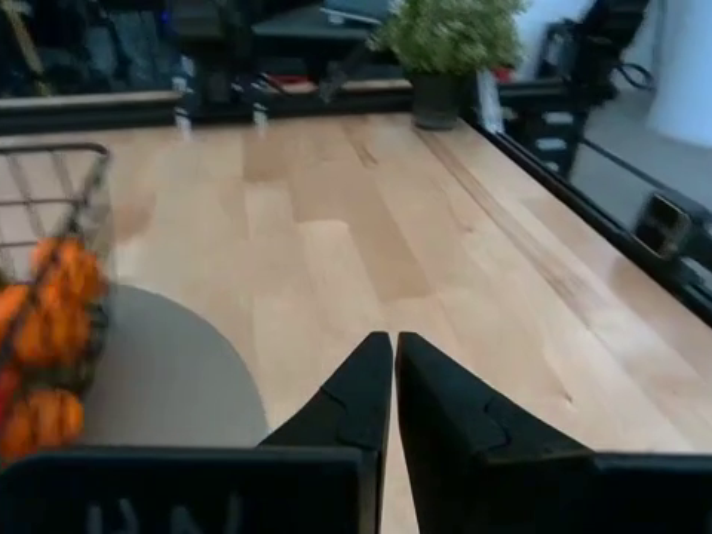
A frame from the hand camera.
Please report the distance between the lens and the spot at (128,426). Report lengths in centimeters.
~28.0 centimeters
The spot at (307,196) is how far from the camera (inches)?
~21.1 inches
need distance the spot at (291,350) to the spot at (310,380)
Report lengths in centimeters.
~3.2 centimeters
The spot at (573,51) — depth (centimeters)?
~80.1 centimeters
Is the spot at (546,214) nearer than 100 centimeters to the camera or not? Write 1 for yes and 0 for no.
1
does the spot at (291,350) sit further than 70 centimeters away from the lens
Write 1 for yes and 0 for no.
0
